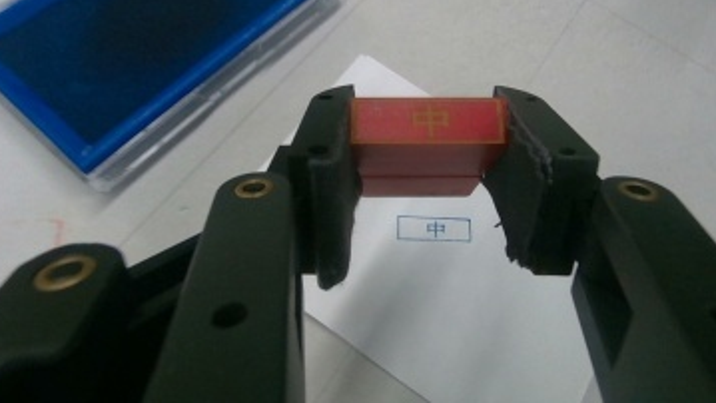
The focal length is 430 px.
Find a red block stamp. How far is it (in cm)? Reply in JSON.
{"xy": [427, 138], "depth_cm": 8.1}
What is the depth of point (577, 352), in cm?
16.1
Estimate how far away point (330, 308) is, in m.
0.158
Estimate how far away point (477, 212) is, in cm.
17.9
